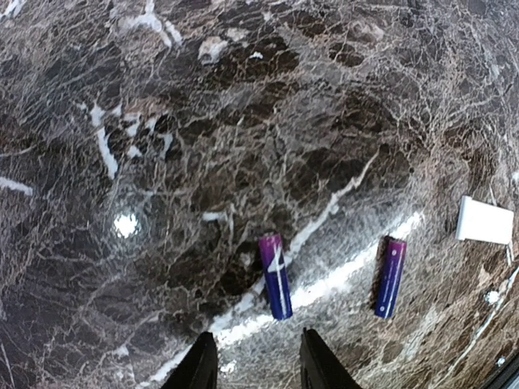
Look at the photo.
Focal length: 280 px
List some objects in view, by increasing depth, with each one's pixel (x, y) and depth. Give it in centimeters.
purple blue cylinder: [271, 247]; 12.1 cm
purple blue cylinder: [385, 305]; 12.6 cm
white plastic block: [477, 220]; 13.5 cm

